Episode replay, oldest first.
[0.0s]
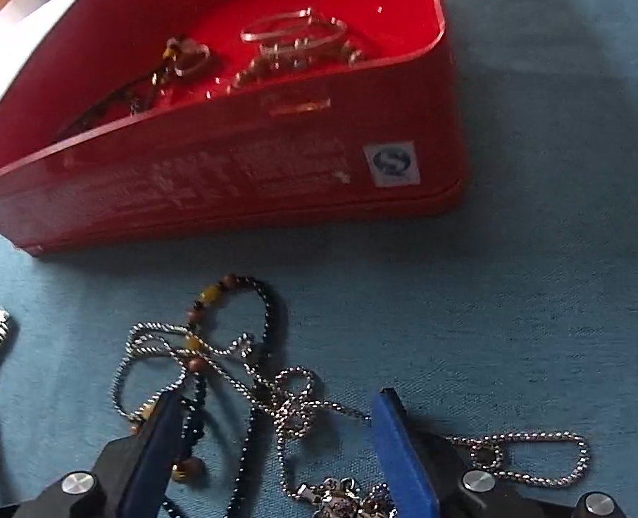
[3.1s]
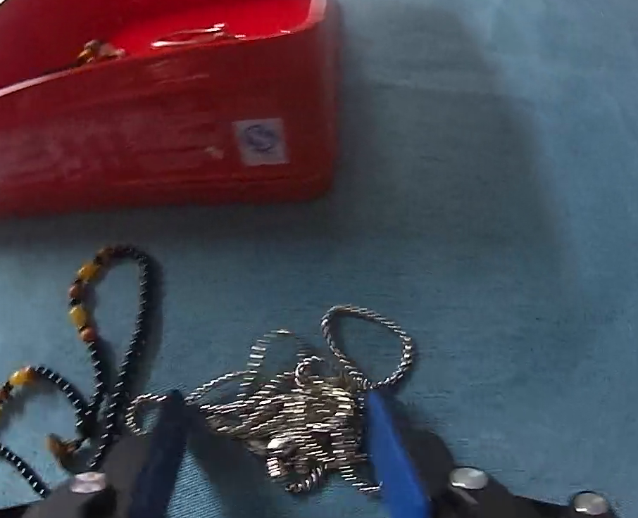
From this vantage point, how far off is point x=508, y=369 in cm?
12.4 cm
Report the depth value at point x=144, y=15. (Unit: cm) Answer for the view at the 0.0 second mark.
30.1 cm
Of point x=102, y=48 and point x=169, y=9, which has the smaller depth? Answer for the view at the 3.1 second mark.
point x=102, y=48
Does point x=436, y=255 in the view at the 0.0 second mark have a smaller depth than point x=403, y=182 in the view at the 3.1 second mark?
yes
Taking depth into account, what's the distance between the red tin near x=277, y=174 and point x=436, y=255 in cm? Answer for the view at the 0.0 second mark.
6.0 cm
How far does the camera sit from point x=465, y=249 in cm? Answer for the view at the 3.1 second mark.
14.9 cm
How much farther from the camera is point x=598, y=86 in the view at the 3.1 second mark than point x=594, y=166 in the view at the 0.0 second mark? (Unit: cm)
6.9 cm
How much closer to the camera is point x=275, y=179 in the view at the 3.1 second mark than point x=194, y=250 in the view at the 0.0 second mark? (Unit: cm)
2.6 cm
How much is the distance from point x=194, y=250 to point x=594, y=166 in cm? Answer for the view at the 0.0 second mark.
16.9 cm
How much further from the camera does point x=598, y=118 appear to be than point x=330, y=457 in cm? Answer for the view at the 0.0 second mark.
2.4 cm
